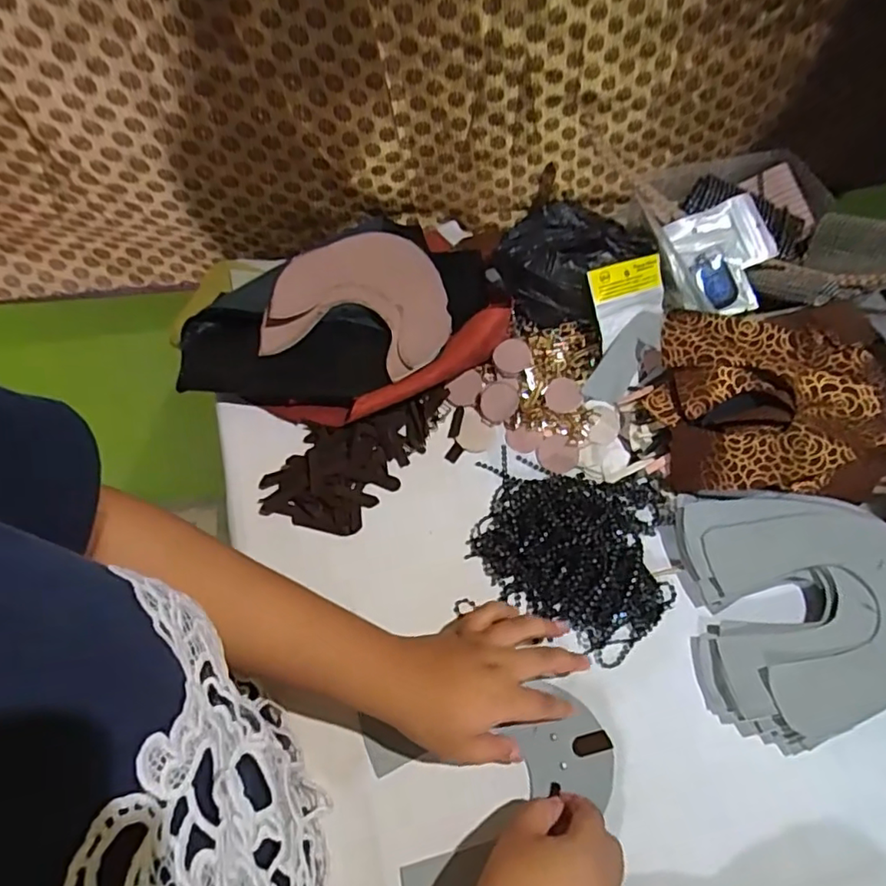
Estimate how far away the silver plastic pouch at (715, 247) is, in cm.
57.3
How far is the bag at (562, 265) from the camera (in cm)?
56.3
